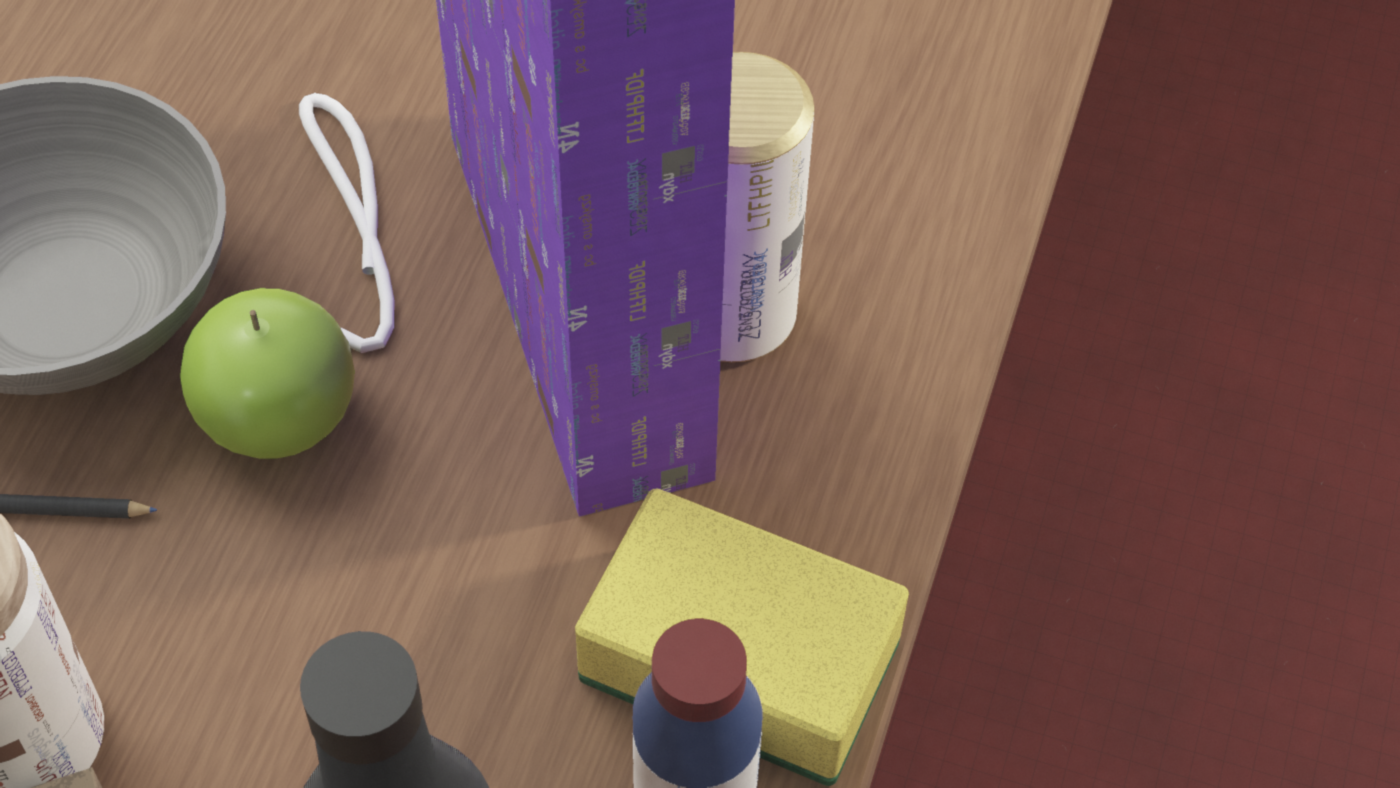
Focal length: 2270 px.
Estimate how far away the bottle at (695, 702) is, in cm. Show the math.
Actual span ≈ 4.1 cm
Endpoints: (634, 702), (760, 702)
Apparent span = 760 − 634 = 126 px
Distance = focal length × actual span ÷ apparent span = 2270 × 4.1 ÷ 126 = 73.9 cm
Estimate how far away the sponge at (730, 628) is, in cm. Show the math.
Actual span ≈ 10.6 cm
Endpoints: (603, 575), (877, 691)
Apparent span = √((877 − 603)² + (691 − 575)²) = 298 px
Distance = focal length × actual span ÷ apparent span = 2270 × 10.6 ÷ 298 = 80.7 cm
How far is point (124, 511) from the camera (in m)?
0.872
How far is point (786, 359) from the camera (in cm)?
92.4
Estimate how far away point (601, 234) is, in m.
0.738
